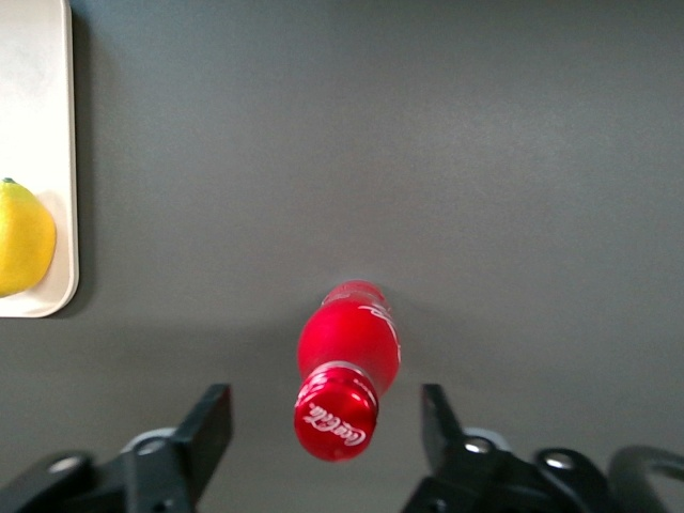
<question>If the bottle at <347, 364> is going to bump into the lemon by moving sideways, it has to move which way in the picture, left or right?</question>
<answer>left</answer>
<question>If the left and right halves of the photo were swapped, would the lemon end up in the right half?</question>
<answer>yes</answer>
<question>Moving at the same steady speed straight from the camera, which could the gripper reach last, the lemon or the bottle at <347, 364>?</question>
<answer>the lemon</answer>
<question>Suppose a laser rangefinder on the camera measures both. Which reflection returns later, the bottle at <347, 364> or the lemon?</question>
<answer>the lemon</answer>
